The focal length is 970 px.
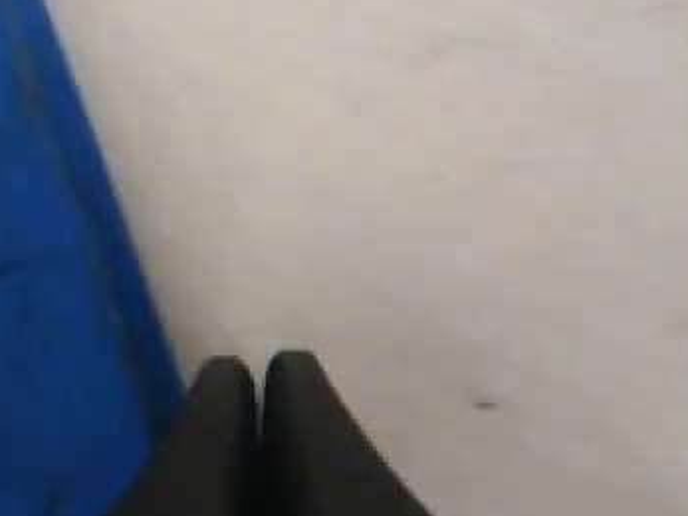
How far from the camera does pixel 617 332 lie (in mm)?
125

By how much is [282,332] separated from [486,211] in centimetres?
3.2

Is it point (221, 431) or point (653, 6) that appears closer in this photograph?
point (221, 431)

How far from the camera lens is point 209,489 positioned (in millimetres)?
88

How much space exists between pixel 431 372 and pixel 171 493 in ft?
0.157

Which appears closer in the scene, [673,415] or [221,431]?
[221,431]

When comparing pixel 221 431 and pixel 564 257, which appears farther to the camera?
pixel 564 257

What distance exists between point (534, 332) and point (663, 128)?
3.1cm

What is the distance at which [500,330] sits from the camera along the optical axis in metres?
0.128

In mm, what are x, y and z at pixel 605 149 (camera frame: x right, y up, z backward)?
(34, 14, -129)

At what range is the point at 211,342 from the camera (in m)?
0.139

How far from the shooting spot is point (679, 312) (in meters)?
0.123

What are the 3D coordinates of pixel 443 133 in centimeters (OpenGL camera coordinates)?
(1.4, 1.7, -13.5)

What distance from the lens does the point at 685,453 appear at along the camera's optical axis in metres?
0.120

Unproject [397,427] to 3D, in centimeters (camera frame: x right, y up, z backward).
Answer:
(0.7, -2.1, -12.6)

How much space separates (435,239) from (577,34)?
3.3 centimetres

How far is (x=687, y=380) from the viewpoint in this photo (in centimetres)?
12.2

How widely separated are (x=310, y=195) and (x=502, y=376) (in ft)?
0.120

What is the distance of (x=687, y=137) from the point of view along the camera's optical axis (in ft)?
0.414

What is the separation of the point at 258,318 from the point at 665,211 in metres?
0.055

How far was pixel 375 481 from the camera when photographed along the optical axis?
9.0 cm
